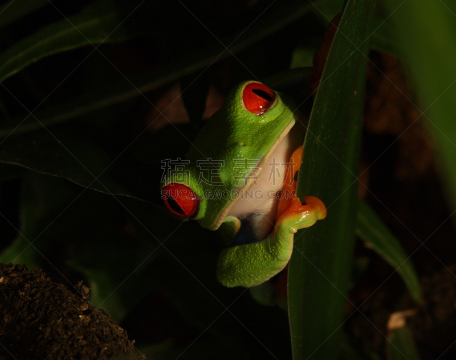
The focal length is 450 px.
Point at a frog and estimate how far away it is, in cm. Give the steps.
Pixel: (246, 184)
Edge pixels: (246, 82), (246, 286)
Size in pixels = 286 - 82 = 204 px
Real size ≈ 2.9 cm
Distance = focal length · real size / size in pixels = 450 · 2.9 / 204 = 6.4 cm
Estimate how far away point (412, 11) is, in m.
0.034
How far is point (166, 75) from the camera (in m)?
0.079
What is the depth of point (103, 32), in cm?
8.1
